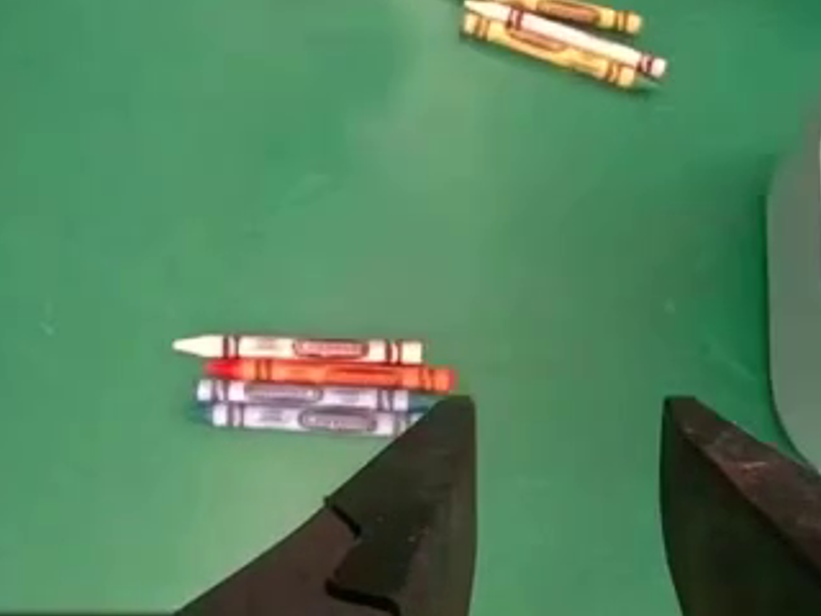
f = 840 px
For the longest reach from an image edge to the yellow-orange crayon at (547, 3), should the arm enter from the left or right edge?
Left
Which way should the yellow-orange crayon slide to reach the nearer side edge of the photo, right or left?
Right
